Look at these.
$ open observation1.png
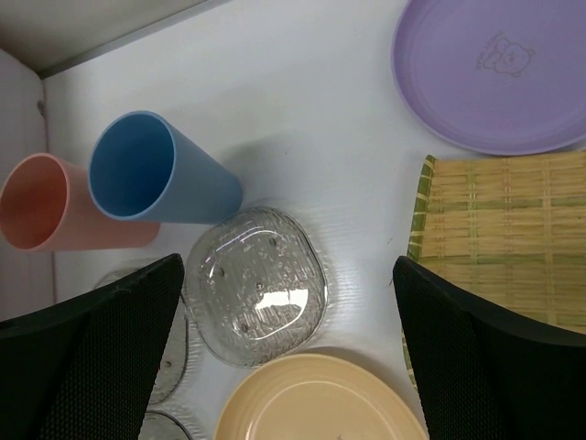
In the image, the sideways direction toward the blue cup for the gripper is left.
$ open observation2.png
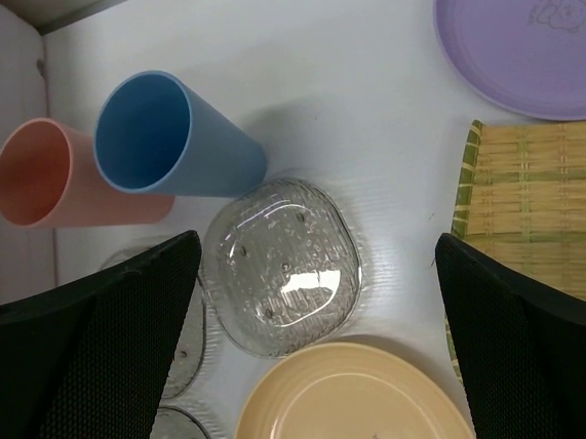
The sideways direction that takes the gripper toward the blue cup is left.
